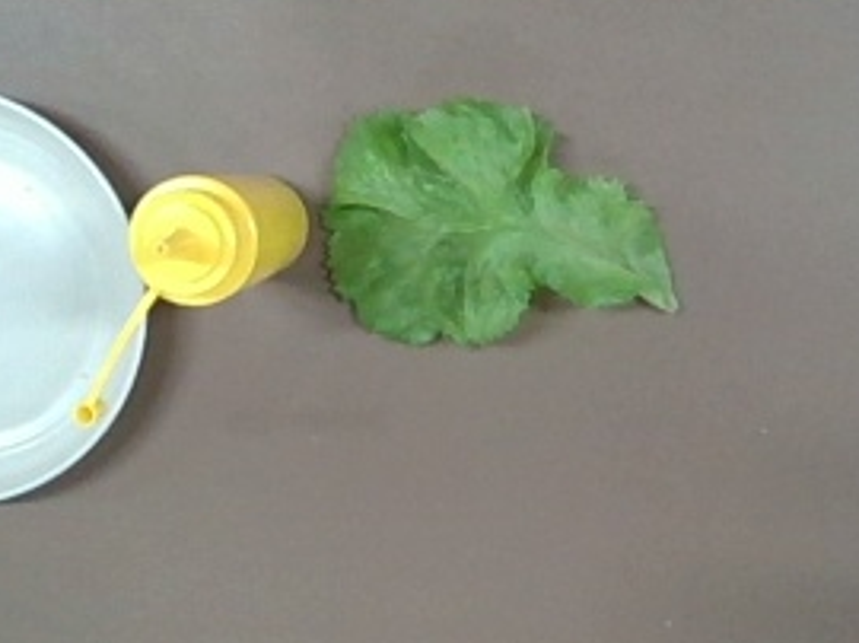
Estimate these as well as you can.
Width-wise, the lettuce seen at <488, 221> comes in at 0.144 m.
The depth of the lettuce seen at <488, 221> is 0.560 m.
